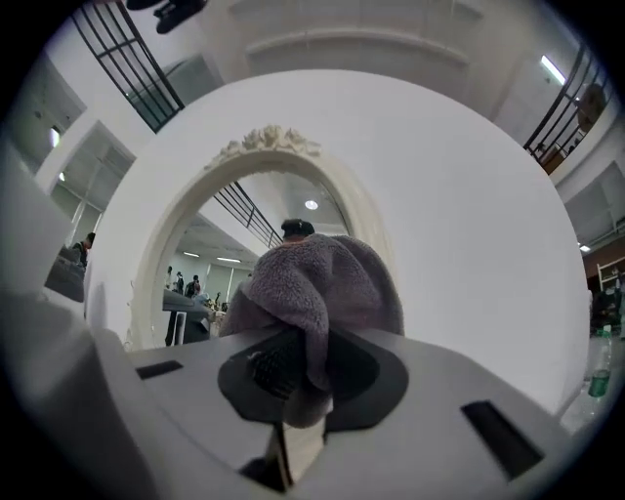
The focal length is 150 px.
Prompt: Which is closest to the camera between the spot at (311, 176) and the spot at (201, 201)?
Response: spot at (311, 176)

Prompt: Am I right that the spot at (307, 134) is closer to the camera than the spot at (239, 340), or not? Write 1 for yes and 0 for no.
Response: 0

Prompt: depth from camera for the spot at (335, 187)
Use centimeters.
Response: 22.5

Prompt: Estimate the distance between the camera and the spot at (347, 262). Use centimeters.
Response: 9.0

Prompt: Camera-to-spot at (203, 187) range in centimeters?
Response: 31.7

